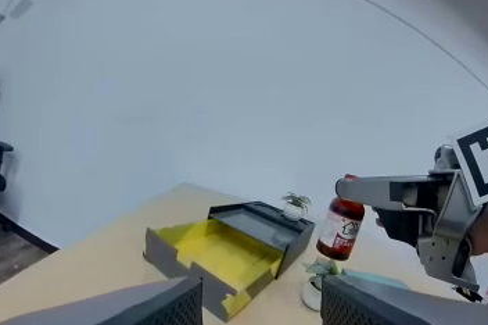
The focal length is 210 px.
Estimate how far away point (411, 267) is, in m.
0.667
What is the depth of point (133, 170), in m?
1.011
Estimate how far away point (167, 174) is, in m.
1.033
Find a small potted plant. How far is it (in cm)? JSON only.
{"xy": [295, 207], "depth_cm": 59.1}
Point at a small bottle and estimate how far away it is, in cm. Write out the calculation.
Position in the image: (341, 225)
Endpoints: (330, 257), (349, 201)
Apparent size = √((349 − 330)² + (257 − 201)²) = 59 px
True size ≈ 6.7 cm
Distance from the camera = focal length × true size / apparent size = 210 × 6.7 / 59 = 23.8 cm
